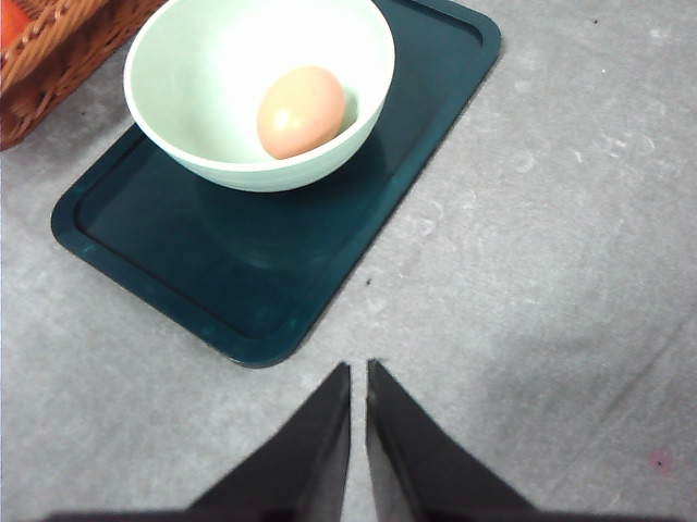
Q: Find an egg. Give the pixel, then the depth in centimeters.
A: (301, 111), 25.6 cm
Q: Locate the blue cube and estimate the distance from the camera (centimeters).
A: The camera can't see the blue cube from here.
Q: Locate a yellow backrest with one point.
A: I can't tell, because I don't see any yellow backrest.
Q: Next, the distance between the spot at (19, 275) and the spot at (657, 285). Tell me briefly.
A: approx 34.1 cm
